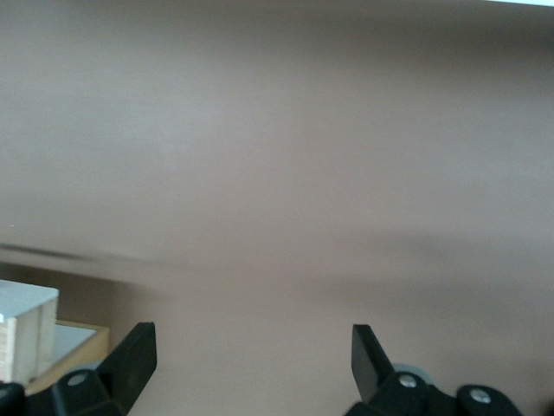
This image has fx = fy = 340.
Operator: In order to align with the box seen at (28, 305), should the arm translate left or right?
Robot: left
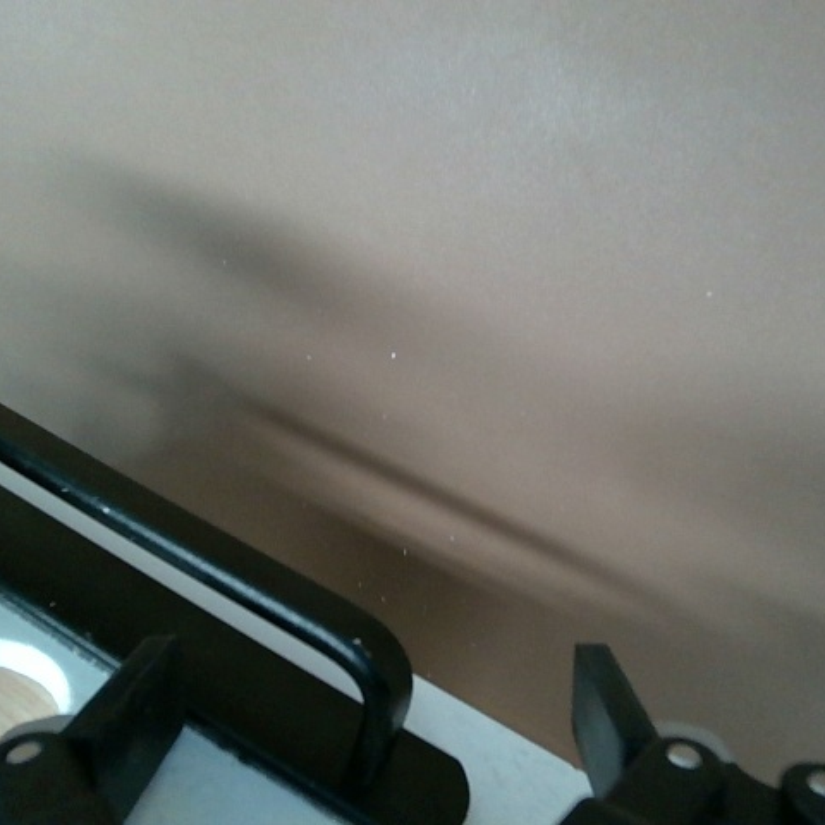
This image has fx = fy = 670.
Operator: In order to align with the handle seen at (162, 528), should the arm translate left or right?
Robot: left
